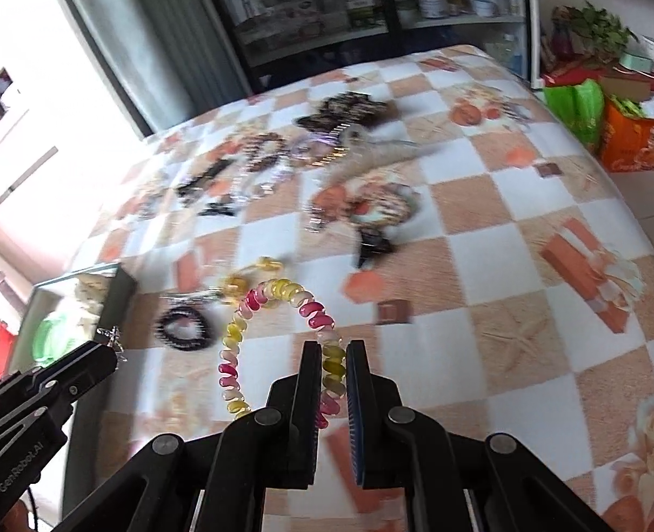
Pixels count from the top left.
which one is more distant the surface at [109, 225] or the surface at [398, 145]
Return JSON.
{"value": "surface at [109, 225]"}
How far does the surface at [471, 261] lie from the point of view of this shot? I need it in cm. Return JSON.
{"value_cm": 23.6}
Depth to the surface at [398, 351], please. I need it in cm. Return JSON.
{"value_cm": 21.3}
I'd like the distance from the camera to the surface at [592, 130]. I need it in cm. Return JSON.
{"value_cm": 82.3}
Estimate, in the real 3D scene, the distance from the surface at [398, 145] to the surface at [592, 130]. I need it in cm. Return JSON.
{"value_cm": 107.2}
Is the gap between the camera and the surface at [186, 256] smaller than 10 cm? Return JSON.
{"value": false}
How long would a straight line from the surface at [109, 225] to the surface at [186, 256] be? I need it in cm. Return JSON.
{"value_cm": 22.0}
